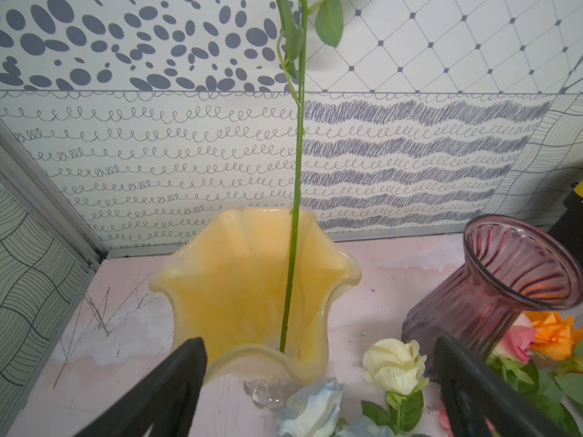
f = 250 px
> Tell me which way, left or right, the TCP should go for the leafy flower stem near (293, 241).
Left.
> Is the cream-yellow vase left or right of the robot hand?
Left.
> Approach-axis distance from fingertips to the cream-yellow vase, please. Give it in meters. Round it.
Around 0.11 metres.
> depth of the leafy flower stem near (293, 241)
Give it in meters. Round it.
Around 0.23 metres.
